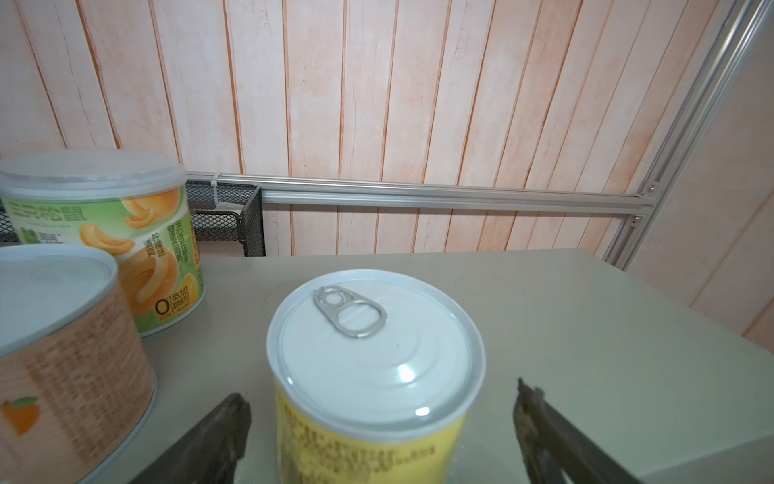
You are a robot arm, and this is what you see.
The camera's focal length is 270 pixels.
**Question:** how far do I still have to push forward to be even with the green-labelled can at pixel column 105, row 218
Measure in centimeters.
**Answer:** 6.3 centimeters

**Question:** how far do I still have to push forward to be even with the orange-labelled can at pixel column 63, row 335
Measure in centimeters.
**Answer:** 0.5 centimeters

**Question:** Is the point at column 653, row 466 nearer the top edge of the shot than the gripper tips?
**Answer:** no

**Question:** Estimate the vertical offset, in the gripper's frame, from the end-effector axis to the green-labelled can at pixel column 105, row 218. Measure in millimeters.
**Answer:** up 42 millimeters

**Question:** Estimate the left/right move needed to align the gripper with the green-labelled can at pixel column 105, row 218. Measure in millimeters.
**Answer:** left 130 millimeters

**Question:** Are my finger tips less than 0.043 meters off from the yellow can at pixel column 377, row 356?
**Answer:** yes

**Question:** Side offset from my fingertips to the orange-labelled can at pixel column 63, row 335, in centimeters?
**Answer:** left 9.9 centimeters

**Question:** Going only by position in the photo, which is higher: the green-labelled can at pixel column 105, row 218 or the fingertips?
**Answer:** the green-labelled can at pixel column 105, row 218

